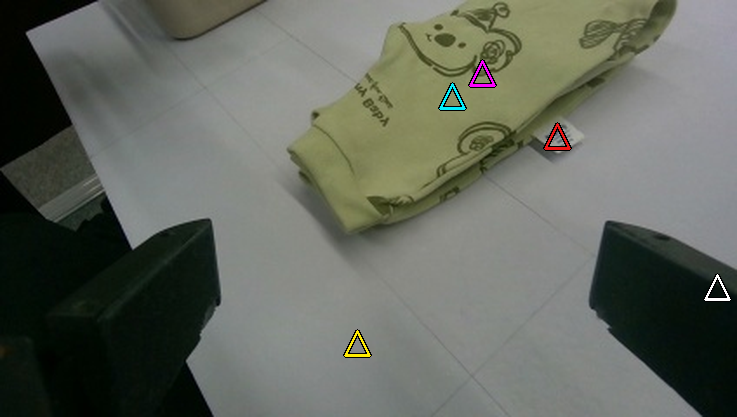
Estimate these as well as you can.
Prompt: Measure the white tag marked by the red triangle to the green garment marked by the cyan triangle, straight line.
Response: 7.0 cm

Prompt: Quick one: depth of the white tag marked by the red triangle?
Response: 23.7 cm

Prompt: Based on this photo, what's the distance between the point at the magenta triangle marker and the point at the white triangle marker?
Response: 20.8 cm

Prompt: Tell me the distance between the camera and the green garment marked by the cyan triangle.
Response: 24.0 cm

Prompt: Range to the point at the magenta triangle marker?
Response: 24.5 cm

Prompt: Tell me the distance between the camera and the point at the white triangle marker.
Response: 6.3 cm

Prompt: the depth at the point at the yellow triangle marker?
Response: 19.5 cm

